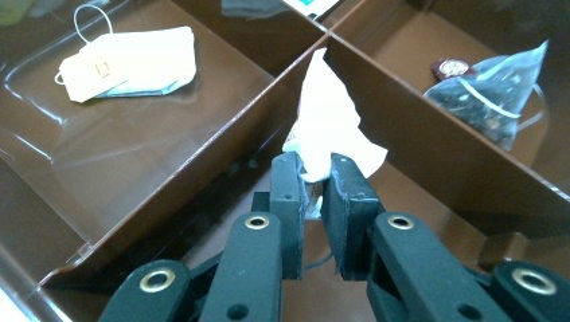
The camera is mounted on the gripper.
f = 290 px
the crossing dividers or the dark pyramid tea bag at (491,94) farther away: dark pyramid tea bag
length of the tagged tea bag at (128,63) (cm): 6.7
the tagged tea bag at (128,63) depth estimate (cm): 14.8
